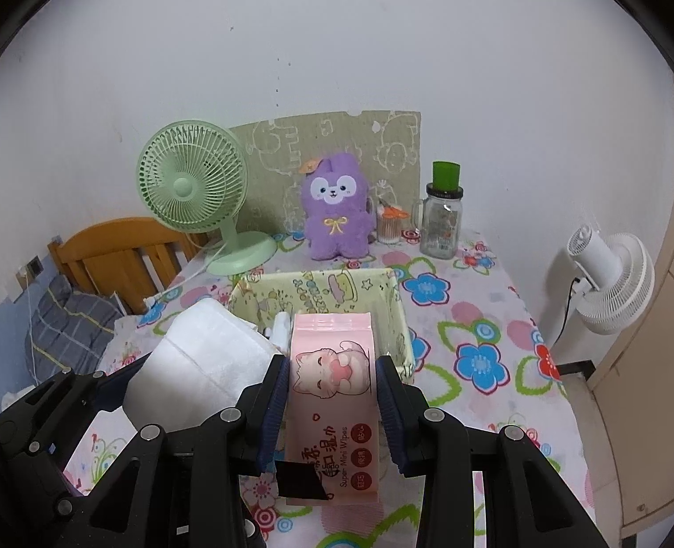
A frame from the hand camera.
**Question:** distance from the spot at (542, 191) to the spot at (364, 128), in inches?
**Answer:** Roughly 18.5 inches in a straight line.

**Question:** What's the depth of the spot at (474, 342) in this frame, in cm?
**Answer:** Somewhere near 33.5 centimeters.

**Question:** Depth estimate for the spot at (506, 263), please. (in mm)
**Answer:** I'd estimate 652 millimeters.

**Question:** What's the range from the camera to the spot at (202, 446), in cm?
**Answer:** About 5.7 centimeters from the camera.

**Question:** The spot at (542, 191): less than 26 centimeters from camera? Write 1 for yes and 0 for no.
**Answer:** 0

